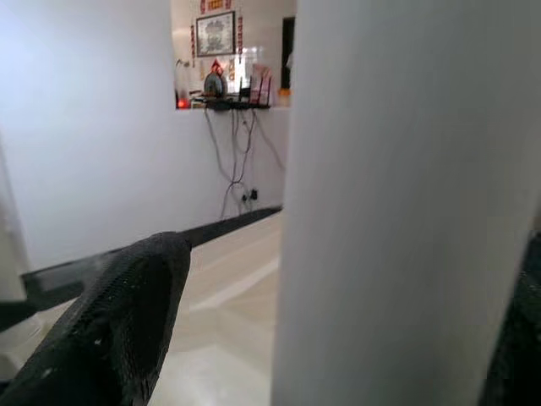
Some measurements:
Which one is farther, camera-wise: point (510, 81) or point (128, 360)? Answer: Point (128, 360).
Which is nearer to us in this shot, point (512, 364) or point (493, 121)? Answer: Point (493, 121).
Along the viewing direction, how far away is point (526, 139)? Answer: 1.6 inches.
